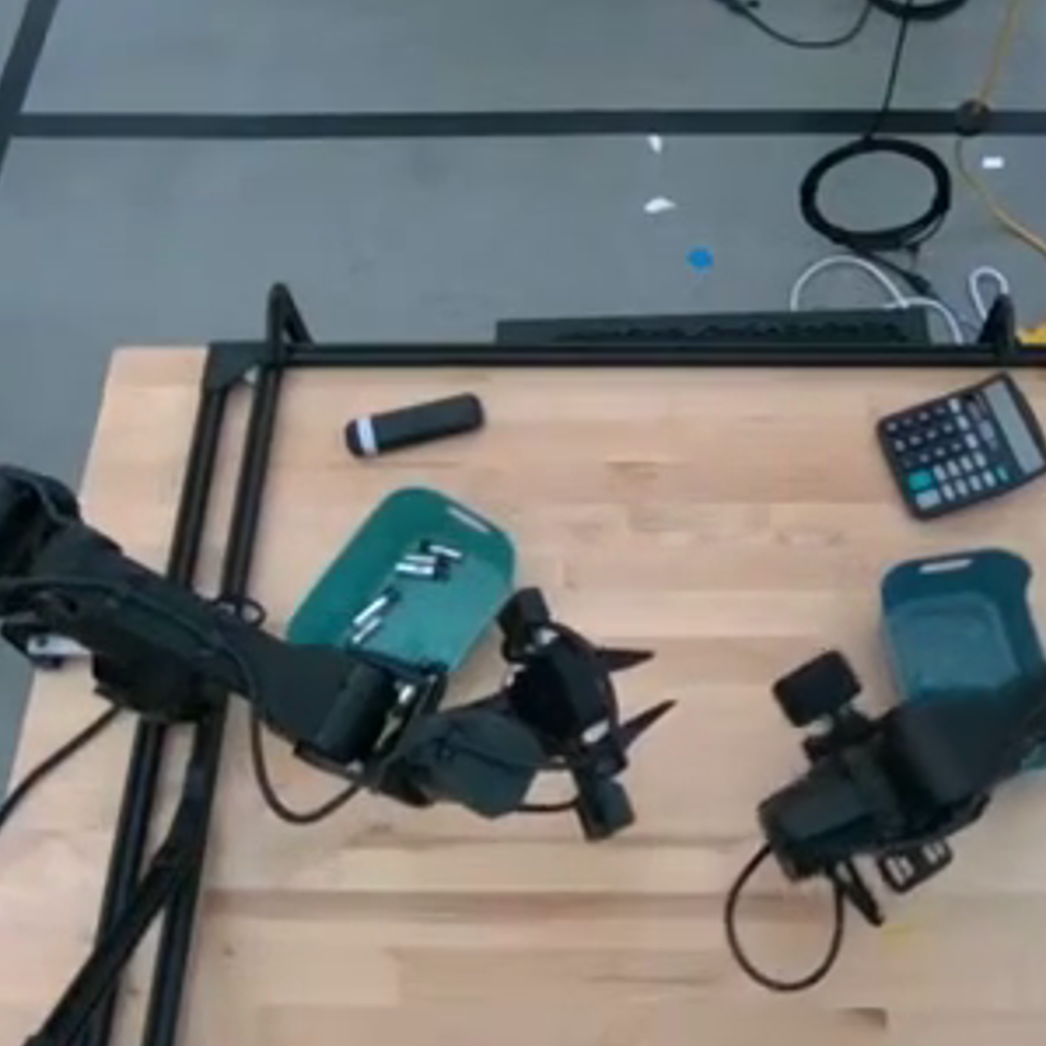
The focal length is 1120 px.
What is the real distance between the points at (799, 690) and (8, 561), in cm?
53.9
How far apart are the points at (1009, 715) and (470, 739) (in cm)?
31.9
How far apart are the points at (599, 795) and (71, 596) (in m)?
0.35
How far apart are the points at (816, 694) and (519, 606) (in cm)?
23.3
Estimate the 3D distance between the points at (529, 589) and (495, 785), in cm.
17.0
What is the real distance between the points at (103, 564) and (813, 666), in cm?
48.9
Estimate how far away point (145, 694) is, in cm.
88.1
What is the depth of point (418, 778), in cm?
68.9
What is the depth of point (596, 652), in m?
0.81
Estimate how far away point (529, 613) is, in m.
0.79
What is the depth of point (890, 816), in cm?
69.7
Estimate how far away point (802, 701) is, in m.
0.83
